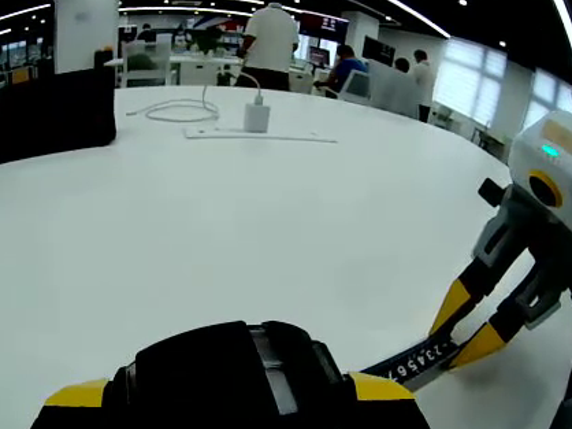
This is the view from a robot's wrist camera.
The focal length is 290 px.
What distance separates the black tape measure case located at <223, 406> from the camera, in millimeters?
64 millimeters
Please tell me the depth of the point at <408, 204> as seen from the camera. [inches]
15.8 inches
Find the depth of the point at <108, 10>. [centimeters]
341.5 centimeters
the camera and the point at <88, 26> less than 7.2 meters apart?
yes
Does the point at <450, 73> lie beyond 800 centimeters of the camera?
no
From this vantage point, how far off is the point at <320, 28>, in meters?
3.607 meters
